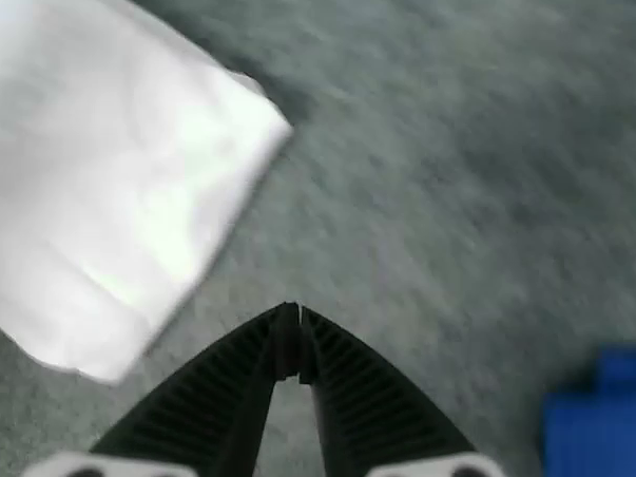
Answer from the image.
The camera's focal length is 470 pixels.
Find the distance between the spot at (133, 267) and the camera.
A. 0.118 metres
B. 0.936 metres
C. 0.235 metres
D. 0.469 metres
C
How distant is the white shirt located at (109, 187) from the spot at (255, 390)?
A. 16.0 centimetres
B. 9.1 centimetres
A
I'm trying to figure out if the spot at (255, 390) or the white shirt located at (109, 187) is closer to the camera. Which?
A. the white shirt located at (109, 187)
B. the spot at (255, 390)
B
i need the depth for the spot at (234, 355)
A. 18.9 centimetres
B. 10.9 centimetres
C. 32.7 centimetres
B
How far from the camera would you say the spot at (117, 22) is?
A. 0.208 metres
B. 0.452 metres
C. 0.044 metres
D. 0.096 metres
A
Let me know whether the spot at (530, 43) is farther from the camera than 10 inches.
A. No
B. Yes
A
